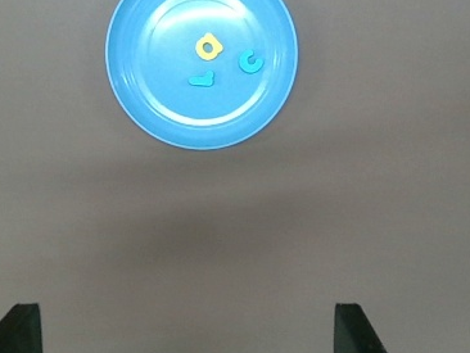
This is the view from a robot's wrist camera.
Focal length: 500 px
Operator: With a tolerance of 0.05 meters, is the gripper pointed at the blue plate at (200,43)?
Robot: No
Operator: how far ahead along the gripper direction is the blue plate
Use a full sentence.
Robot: The blue plate lies ahead of the gripper tips, along the gripper axis, by 0.374 meters.
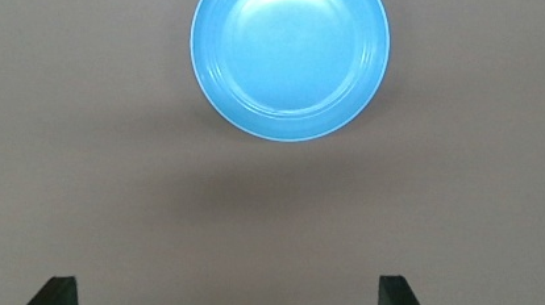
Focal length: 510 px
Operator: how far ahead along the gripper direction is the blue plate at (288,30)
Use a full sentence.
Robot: The blue plate lies ahead of the gripper tips, along the gripper axis, by 0.369 meters.
